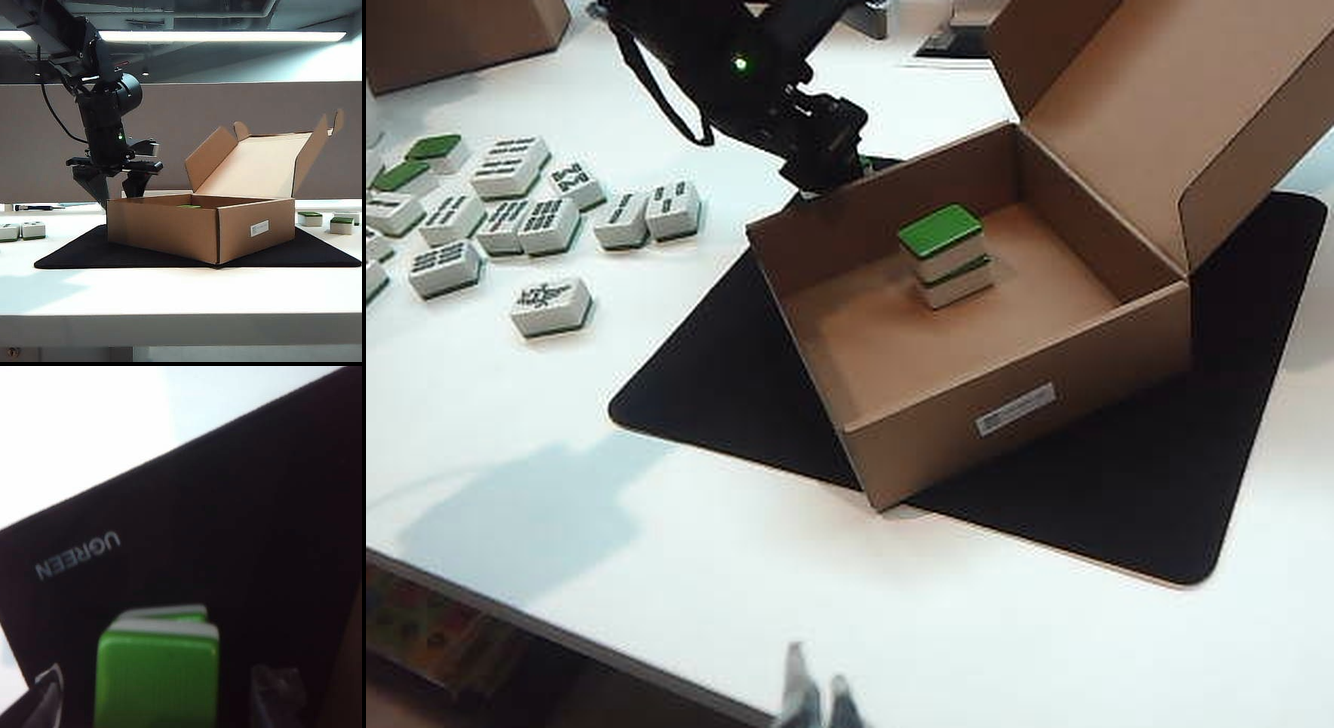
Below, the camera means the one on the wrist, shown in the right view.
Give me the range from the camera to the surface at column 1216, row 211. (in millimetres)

That's 445 millimetres.

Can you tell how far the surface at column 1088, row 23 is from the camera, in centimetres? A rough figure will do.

About 58 centimetres from the camera.

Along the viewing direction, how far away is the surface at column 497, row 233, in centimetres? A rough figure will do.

75 centimetres.

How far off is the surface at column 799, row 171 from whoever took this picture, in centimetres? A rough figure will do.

The camera is 57 centimetres from the surface at column 799, row 171.

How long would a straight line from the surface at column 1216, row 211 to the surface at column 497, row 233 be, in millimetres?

~538 millimetres

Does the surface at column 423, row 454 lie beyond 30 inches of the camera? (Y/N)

N.

